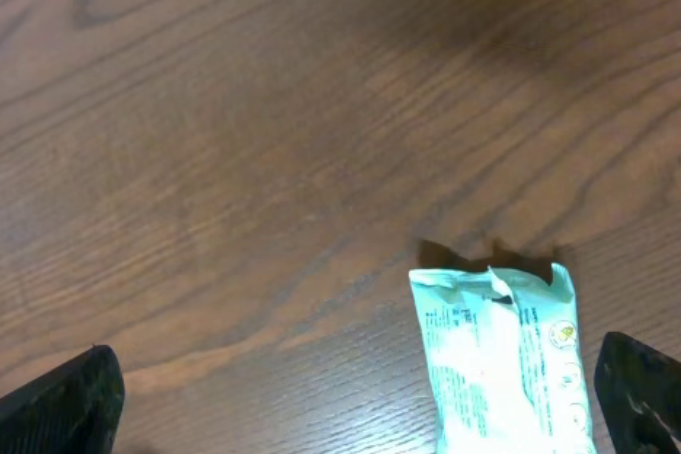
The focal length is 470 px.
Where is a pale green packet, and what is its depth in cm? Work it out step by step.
Position in the image: (499, 319)
Edges: (430, 382), (580, 360)
Size in pixels = √((580 − 430)² + (382 − 360)²) = 152 px
Real size ≈ 6.9 cm
Distance from the camera = focal length × real size ÷ size in pixels = 470 × 6.9 ÷ 152 = 21.3 cm
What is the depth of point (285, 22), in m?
0.280
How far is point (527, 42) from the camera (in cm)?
24.4
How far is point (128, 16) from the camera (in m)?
0.310
